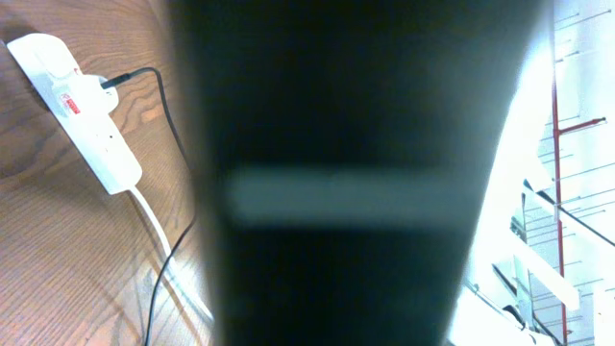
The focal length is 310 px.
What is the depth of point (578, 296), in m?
3.041
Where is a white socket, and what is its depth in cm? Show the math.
Position in the image: (96, 139)
Endpoints: (60, 123), (112, 87)
Size in the image = √((112 − 60)² + (123 − 87)²) = 63 px
Actual size ≈ 7.4 cm
Distance from the camera = focal length × actual size ÷ size in the image = 310 × 7.4 ÷ 63 = 36.4 cm
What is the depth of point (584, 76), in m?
2.750
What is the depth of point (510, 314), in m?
0.354
